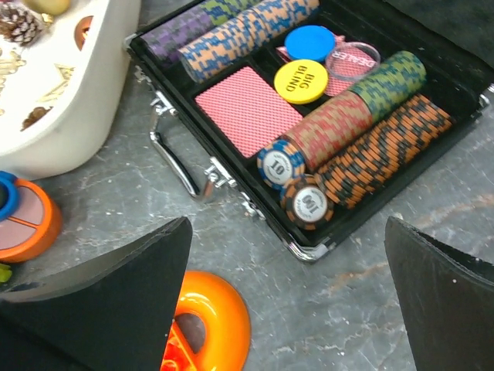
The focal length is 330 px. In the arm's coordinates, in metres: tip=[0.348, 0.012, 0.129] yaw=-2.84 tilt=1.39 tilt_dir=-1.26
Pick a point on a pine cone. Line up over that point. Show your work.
Pine cone: pixel (20, 27)
Going straight down, the gripper lands at: (300, 285)
Error right in the image ≈ -0.313 m
Error up in the image ≈ 0.286 m
Image right, in the arm's axes = (cos(yaw), sin(yaw)) = (cos(-2.84), sin(-2.84)) = (-0.955, -0.297)
Image up, in the arm's axes = (-sin(yaw), cos(yaw)) = (0.297, -0.955)
Move = error right × image right + error up × image up = -0.313 × (-0.955, -0.297) + 0.286 × (0.297, -0.955) = (0.384, -0.180) m
Target = tip + move = (0.348, 0.012) + (0.384, -0.180) = (0.732, -0.168) m
Length of the move = √(0.384² + (-0.180)²) = 0.424 m
Lined up already (within 0.02 m)? 0.424 ≥ 0.02, so no
